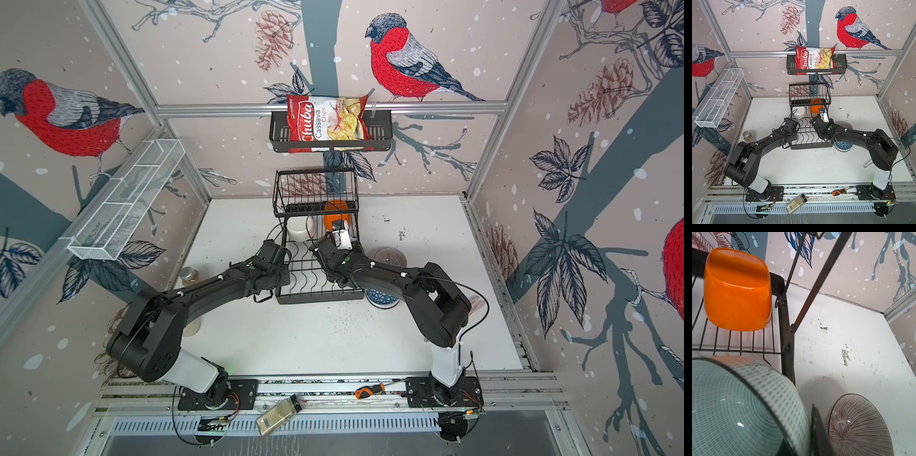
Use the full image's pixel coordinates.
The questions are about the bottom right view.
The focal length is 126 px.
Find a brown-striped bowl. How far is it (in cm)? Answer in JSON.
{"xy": [858, 426], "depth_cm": 22.5}
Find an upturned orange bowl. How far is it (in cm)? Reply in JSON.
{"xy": [737, 290], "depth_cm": 16.7}
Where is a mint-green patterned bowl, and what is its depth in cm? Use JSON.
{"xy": [728, 406], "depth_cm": 11.5}
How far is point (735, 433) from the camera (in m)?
0.11
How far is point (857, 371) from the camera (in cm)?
32.5
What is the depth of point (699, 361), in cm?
8.0
